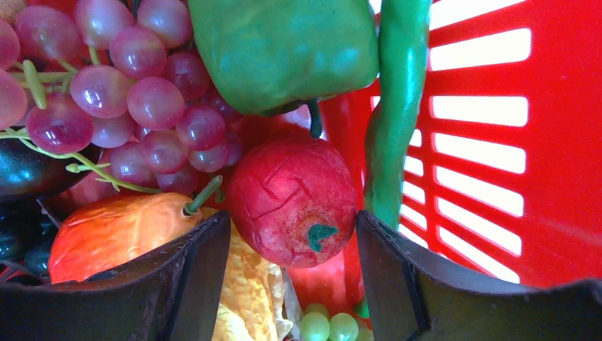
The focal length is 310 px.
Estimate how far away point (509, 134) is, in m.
0.093
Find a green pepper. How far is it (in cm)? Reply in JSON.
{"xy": [284, 49], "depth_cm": 10.2}
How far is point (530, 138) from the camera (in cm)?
8.7
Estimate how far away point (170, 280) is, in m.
0.078
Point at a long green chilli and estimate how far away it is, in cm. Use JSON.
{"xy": [398, 106], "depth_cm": 11.4}
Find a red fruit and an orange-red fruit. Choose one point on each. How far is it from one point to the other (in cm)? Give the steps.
Red fruit: at (284, 181), depth ≈ 12.4 cm
Orange-red fruit: at (117, 227), depth ≈ 12.0 cm
Offset across the image ≈ 6.8 cm
Depth offset = 12.4 - 12.0 = 0.4 cm
Straight-line distance = sqrt(offset across the image^2 + depth offset^2) = sqrt(6.8^2 + 0.4^2) = 6.8 cm
